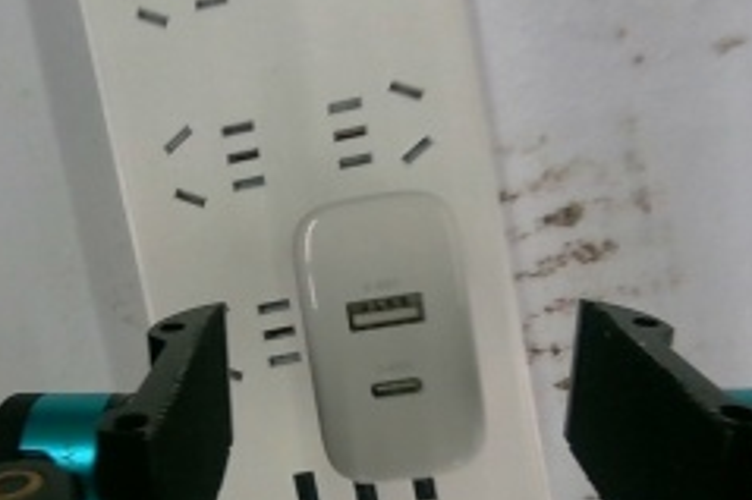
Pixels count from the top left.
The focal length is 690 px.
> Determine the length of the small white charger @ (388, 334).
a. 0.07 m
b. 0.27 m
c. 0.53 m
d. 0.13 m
a
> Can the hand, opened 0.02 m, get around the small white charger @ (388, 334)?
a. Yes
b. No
b
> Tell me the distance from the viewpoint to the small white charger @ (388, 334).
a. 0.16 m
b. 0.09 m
a
